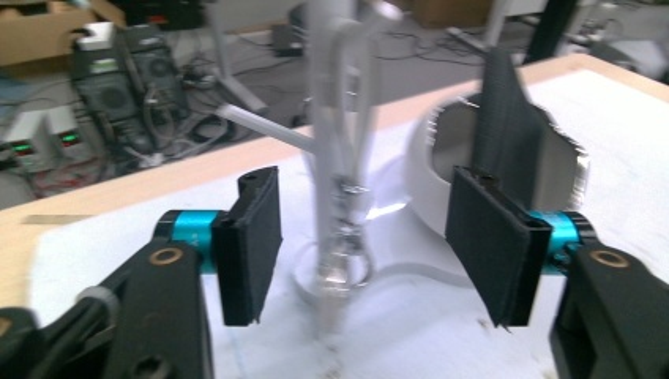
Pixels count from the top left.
From this vantage point, how far off is the spot at pixel [445, 35]? 233.8 centimeters
Can you tell if the spot at pixel [161, 193] is more than 21 centimeters away from the camera? Return a boolean. true
the depth at the spot at pixel [115, 15]? 202.6 centimeters
Find the distance between the spot at pixel [377, 345] and the camera. 24.1 centimeters
Find the distance between the spot at pixel [578, 160] and the camera. 26.2 centimeters
